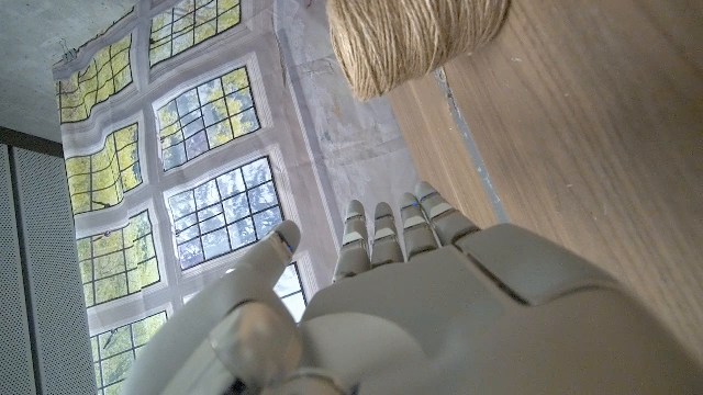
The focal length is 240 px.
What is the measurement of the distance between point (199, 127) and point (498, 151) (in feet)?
2.099

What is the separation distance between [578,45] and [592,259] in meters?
0.121

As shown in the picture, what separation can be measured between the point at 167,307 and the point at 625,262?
0.736 meters

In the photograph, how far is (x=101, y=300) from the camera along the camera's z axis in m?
0.604

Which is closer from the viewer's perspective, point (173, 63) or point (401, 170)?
point (401, 170)

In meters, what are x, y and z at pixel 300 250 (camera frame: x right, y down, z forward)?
(-0.097, 0.091, 0.518)

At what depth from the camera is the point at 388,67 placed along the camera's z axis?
155mm

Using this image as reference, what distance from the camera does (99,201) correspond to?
670 mm

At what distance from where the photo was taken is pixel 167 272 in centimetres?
57.3

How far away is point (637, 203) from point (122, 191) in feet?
2.987

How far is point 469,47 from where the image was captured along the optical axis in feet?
0.541

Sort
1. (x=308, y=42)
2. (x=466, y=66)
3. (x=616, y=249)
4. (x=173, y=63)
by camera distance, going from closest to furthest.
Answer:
(x=616, y=249), (x=466, y=66), (x=308, y=42), (x=173, y=63)

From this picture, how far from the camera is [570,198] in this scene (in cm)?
15.8

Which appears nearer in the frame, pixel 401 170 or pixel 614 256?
pixel 614 256

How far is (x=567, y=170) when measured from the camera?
6.03 inches

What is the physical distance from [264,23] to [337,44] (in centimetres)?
57.7

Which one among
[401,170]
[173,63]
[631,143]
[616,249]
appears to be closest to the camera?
[631,143]

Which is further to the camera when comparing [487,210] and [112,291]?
[112,291]

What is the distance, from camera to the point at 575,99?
5.21 inches

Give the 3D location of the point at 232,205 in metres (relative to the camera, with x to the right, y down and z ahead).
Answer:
(-0.259, 0.004, 0.555)

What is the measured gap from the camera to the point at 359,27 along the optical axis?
0.145 m

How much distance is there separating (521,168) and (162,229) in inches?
27.92

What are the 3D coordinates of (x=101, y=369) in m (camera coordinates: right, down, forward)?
(-0.572, 0.355, 0.572)
